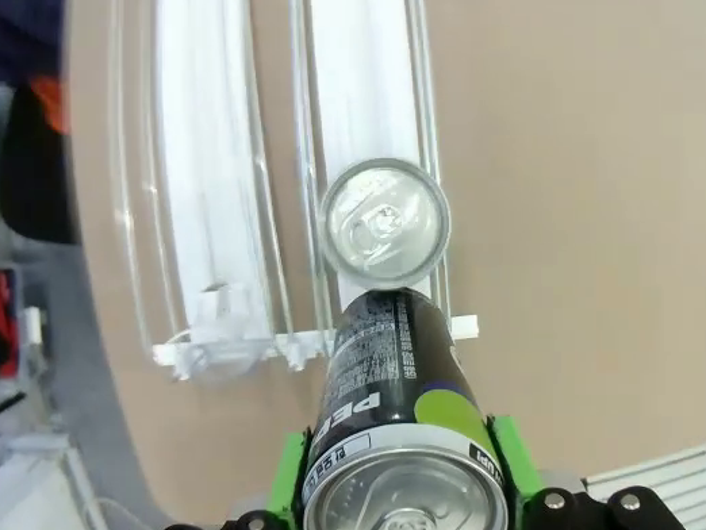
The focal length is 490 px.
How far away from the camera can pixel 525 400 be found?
36.3cm

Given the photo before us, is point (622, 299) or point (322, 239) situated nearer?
point (322, 239)

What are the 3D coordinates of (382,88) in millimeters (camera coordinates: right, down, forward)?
(19, -124, 328)

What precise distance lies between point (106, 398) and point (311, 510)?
1491 millimetres

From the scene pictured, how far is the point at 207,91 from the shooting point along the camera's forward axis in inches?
13.07

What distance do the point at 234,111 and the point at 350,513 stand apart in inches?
11.49

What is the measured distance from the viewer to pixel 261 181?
343 millimetres

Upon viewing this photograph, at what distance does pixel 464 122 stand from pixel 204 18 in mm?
207

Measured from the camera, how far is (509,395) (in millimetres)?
363

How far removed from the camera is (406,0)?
321 millimetres

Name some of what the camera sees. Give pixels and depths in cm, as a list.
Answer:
- dispenser (206, 165): 34.0 cm
- pepsi can (394, 383): 14.0 cm

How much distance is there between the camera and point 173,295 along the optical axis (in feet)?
1.175

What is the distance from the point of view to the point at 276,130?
33.8 centimetres

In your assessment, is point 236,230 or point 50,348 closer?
point 236,230

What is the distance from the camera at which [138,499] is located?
1.385 metres

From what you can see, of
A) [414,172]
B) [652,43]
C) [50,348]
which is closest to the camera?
[414,172]

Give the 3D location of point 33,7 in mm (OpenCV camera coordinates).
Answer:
(-512, -420, 583)

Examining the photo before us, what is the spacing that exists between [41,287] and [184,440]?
1.267m
